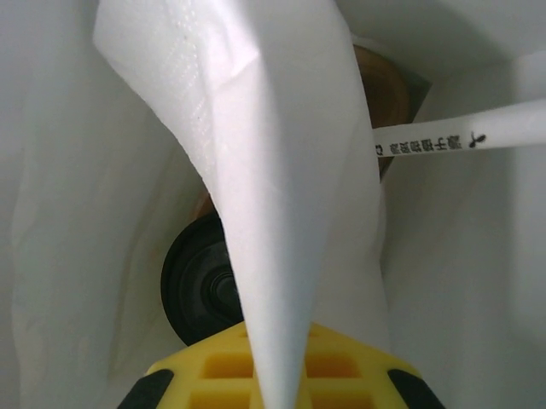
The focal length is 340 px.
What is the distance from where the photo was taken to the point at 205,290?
174 millimetres

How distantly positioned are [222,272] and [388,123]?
13.9cm

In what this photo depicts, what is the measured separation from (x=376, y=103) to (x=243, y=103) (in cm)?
17.5

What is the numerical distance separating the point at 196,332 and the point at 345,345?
128 mm

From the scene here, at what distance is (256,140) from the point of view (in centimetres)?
6.1

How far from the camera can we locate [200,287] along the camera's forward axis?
0.174 metres

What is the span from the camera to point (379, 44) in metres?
0.189

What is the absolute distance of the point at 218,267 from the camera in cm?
17.1

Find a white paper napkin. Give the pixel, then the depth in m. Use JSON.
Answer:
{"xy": [256, 170], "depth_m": 0.060}

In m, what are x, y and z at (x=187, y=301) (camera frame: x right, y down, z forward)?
(-0.046, 0.049, 0.177)

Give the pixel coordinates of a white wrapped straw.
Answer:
(461, 136)

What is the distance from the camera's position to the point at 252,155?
61mm

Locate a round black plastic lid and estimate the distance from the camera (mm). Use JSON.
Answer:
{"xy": [192, 290], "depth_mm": 175}

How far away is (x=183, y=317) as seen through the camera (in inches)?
7.03

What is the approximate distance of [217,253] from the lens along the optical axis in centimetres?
17.0

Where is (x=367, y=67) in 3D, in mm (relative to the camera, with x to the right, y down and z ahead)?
(57, -87, 205)

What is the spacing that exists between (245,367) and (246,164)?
0.042m
